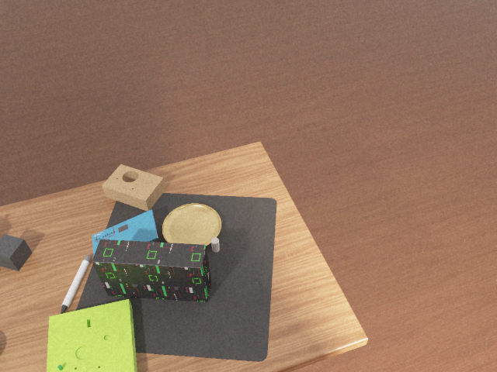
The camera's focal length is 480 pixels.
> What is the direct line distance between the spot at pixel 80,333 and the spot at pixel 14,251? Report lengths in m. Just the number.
0.255
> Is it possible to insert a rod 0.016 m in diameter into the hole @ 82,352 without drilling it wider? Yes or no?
Yes
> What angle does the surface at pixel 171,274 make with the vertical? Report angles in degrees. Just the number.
0
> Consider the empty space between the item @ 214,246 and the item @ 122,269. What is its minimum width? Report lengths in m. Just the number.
0.071
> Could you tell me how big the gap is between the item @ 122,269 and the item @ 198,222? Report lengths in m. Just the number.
0.064
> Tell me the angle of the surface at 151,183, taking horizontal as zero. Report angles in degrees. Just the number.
0
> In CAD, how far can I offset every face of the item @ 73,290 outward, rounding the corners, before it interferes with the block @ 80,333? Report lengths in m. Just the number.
0.009
